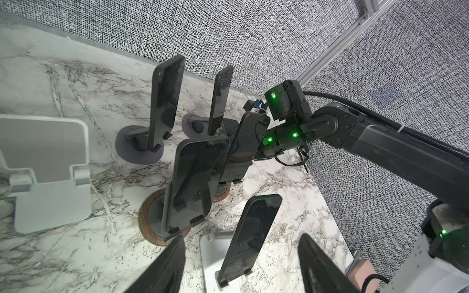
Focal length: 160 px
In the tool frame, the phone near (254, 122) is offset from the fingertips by 2.8 cm to the right, 0.0 cm up and 21.3 cm forward.
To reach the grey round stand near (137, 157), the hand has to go left.
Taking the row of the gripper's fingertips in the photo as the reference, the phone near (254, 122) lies above it.
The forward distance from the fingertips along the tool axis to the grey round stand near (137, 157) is 21.4 cm.
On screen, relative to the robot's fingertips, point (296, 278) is lower.
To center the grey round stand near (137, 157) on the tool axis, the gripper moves 19.4 cm to the left and 6.2 cm down.
